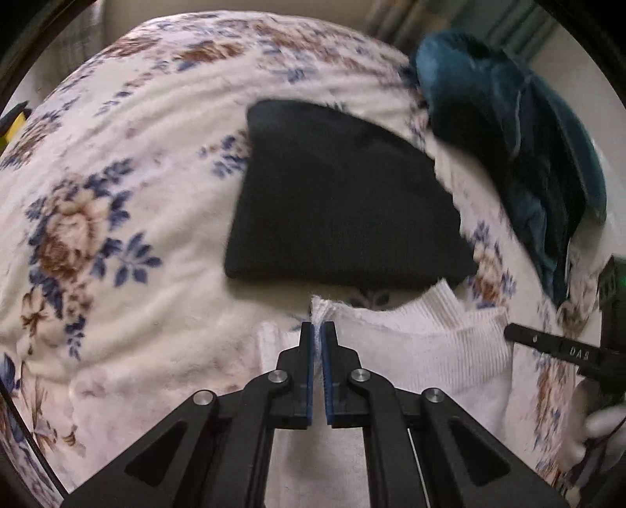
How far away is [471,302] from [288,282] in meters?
0.239

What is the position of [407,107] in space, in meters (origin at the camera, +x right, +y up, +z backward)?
(0.169, 0.310, -0.366)

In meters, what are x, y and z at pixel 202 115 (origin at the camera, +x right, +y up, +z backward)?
(-0.137, 0.172, -0.204)

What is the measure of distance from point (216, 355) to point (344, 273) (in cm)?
11.2

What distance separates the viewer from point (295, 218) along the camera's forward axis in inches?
6.89

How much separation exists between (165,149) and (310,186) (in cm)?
15.8

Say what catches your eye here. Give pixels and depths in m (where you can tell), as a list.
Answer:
- white knit garment (415, 352)
- crumpled teal garment (528, 149)
- floral blanket (117, 235)
- folded black garment (340, 211): 0.188 m

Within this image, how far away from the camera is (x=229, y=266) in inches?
6.29

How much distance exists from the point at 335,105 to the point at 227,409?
0.365m

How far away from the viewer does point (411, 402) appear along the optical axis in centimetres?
6.8

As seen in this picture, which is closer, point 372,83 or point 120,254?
point 120,254

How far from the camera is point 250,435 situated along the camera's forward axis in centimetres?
4.9

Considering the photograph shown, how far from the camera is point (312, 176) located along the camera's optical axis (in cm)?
18.8

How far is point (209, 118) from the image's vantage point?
0.207m

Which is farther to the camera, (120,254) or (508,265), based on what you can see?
(508,265)

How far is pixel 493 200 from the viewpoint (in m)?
0.378

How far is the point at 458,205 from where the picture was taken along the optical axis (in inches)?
12.50

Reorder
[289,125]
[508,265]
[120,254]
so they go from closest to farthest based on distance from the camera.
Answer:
[120,254] < [289,125] < [508,265]
